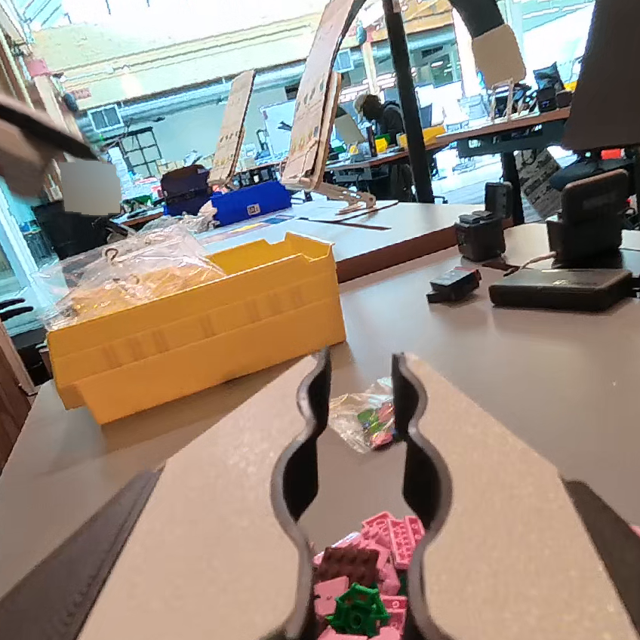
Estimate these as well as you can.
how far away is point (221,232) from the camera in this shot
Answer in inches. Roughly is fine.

Roughly 74 in.

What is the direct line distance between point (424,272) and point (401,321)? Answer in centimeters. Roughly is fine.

Roughly 20 cm.

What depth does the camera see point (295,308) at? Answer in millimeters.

Roughly 621 mm.

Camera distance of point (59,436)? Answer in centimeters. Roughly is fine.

Roughly 60 cm.

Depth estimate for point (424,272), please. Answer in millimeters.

Roughly 847 mm.

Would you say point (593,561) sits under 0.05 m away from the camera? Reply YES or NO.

NO.

